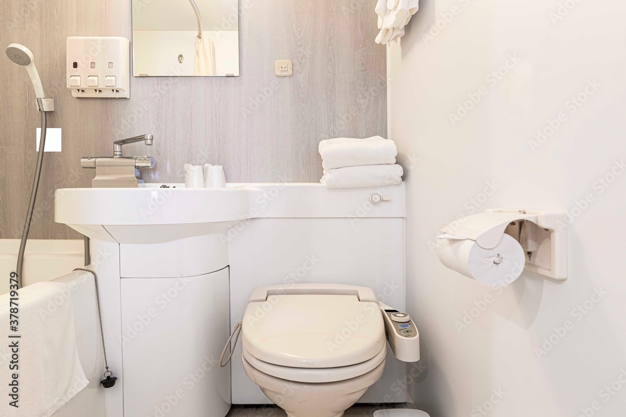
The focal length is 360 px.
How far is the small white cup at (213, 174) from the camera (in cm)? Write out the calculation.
Opposite edges: (214, 165), (214, 188)
Real size ≈ 9.0 cm
Apparent size = 188 - 165 = 23 px
Depth = focal length · real size / apparent size = 360 · 9.0 / 23 = 140.9 cm
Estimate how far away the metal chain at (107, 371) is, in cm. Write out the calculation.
Opposite edges: (83, 267), (112, 380)
Real size ≈ 35.2 cm
Apparent size = √((112 - 83)² + (380 - 267)²) = 117 px
Depth = focal length · real size / apparent size = 360 · 35.2 / 117 = 108.3 cm
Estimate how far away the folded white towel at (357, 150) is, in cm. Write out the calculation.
Opposite edges: (319, 155), (396, 148)
Real size ≈ 26.8 cm
Apparent size = √((396 - 319)² + (155 - 148)²) = 77 px
Depth = focal length · real size / apparent size = 360 · 26.8 / 77 = 125.3 cm
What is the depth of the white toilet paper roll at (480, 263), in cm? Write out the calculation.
Opposite edges: (439, 258), (525, 255)
Real size ≈ 13.2 cm
Apparent size = √((525 - 439)² + (258 - 255)²) = 86 px
Depth = focal length · real size / apparent size = 360 · 13.2 / 86 = 55.3 cm
